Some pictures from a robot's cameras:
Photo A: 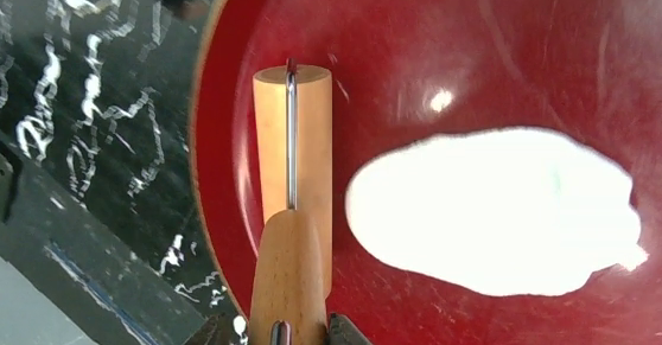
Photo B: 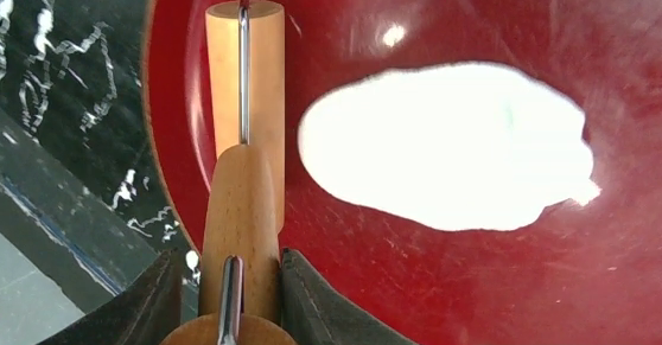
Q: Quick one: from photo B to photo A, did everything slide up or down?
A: down
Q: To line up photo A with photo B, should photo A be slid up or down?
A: up
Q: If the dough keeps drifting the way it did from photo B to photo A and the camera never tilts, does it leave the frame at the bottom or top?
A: bottom
